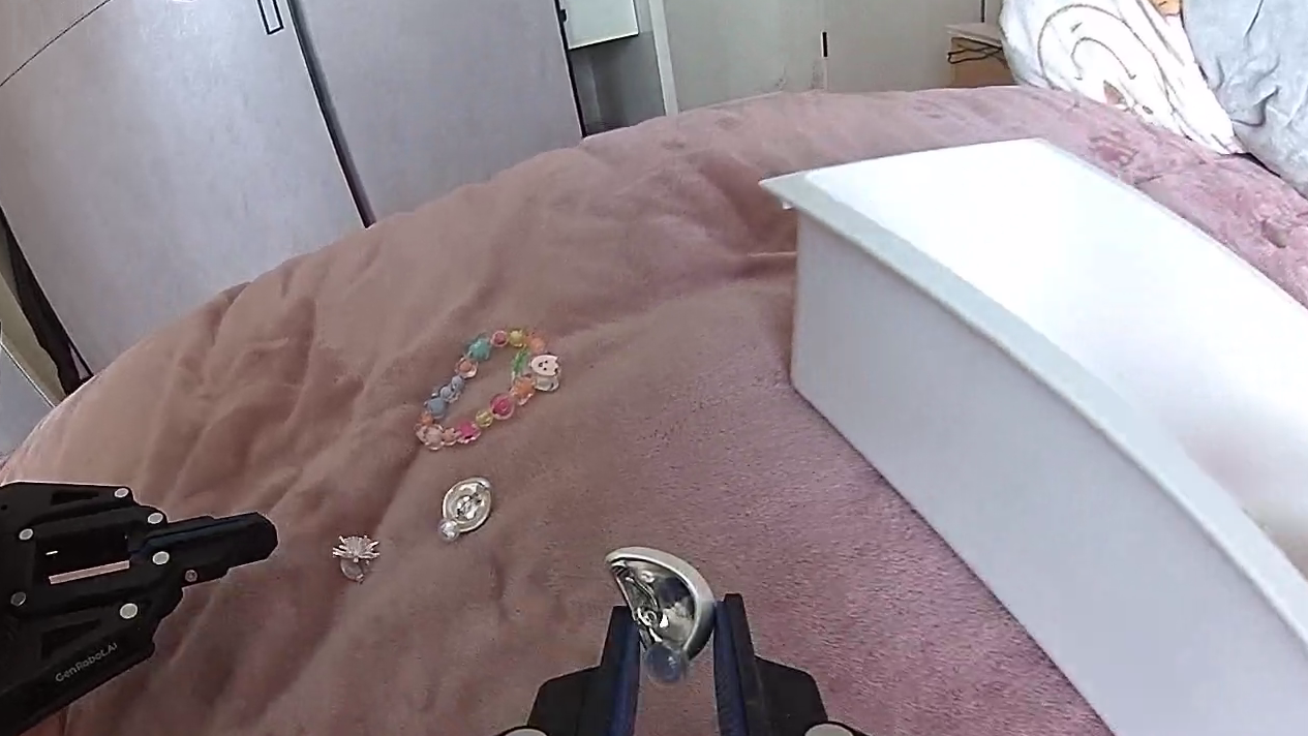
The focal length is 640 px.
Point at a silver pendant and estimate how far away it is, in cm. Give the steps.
Position in the image: (670, 600)
Opposite edges: (649, 549), (689, 662)
Size in pixels = sqrt((689 - 649)^2 + (662 - 549)^2) = 120 px
Physical size ≈ 2.4 cm
Depth = focal length * physical size / size in pixels = 640 * 2.4 / 120 = 12.8 cm
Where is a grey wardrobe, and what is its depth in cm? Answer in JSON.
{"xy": [188, 100], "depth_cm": 92.4}
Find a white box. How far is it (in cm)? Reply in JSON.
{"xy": [1222, 524], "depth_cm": 10.1}
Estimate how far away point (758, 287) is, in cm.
32.4
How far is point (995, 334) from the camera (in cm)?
14.5
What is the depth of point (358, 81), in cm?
112.7
